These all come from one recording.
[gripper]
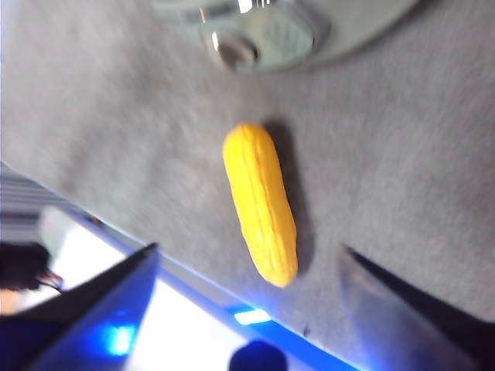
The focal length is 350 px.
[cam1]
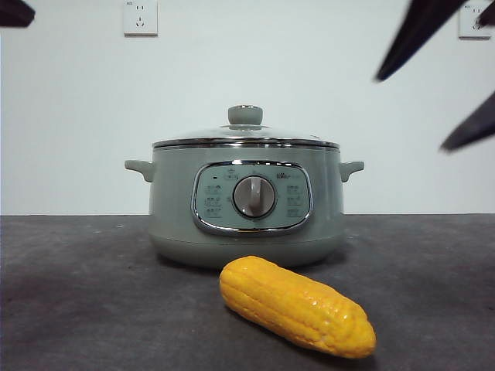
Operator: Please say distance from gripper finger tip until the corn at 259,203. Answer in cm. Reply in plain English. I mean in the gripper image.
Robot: The corn at 259,203 is 14.8 cm away.
